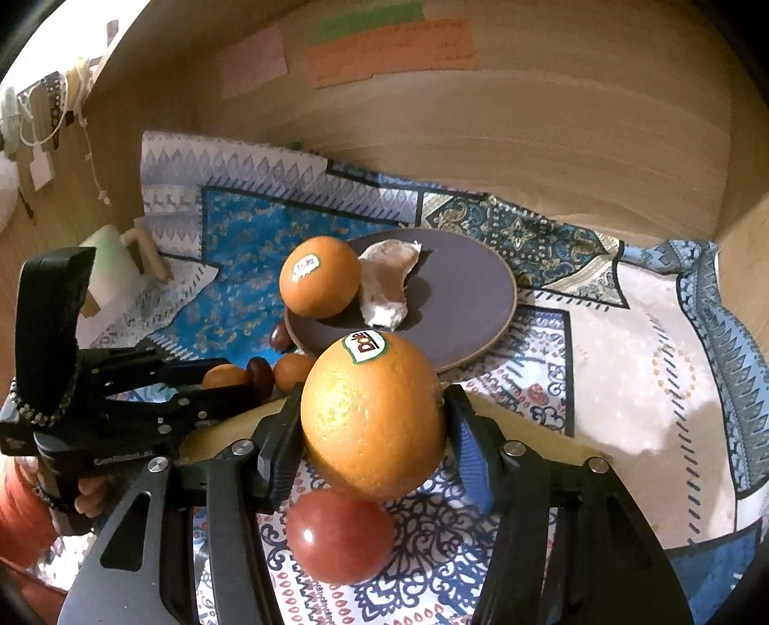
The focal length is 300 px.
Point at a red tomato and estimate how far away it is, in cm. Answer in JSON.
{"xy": [339, 535], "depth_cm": 9.2}
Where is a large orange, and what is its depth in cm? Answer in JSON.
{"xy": [373, 416], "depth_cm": 8.3}
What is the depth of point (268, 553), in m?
0.112
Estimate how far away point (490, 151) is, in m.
0.266
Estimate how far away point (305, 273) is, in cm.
20.2
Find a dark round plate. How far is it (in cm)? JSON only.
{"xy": [471, 298], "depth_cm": 23.4}
